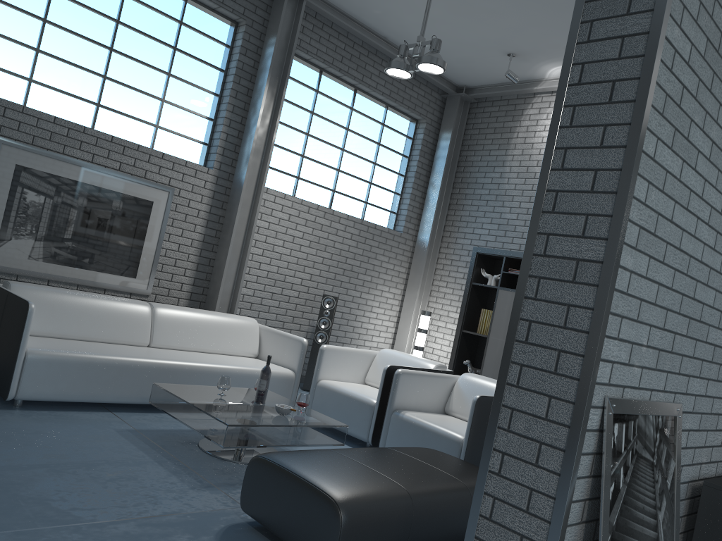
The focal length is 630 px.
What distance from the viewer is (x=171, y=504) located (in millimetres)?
2866

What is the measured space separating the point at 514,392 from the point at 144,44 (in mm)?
4991

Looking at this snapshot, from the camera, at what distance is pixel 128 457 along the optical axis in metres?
3.38

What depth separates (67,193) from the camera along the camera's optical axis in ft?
16.8

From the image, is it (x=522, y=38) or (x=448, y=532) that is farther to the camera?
(x=522, y=38)

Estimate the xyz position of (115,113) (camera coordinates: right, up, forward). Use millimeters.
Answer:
(-2165, 1386, 5525)

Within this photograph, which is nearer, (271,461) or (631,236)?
(631,236)

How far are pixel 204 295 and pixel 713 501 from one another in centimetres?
472

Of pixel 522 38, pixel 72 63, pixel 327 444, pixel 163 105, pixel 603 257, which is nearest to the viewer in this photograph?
pixel 603 257

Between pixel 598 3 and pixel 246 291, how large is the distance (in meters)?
4.94

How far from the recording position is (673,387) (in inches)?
91.5

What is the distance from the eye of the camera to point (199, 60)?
6.00m

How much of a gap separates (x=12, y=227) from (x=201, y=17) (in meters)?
2.63

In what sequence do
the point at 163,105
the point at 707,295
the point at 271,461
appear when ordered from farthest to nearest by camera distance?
the point at 163,105, the point at 271,461, the point at 707,295

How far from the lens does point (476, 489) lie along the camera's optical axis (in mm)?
2037

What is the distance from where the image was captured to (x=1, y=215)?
4.82 meters

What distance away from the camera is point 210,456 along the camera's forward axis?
12.1ft

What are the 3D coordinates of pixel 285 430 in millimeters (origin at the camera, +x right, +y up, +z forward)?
(-432, -924, 3600)

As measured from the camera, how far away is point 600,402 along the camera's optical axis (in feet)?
6.26

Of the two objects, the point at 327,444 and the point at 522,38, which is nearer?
the point at 327,444

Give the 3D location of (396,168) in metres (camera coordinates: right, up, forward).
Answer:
(0.46, 1.32, 8.03)

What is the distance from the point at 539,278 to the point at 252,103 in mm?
4676

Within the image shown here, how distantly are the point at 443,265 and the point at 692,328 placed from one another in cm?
567
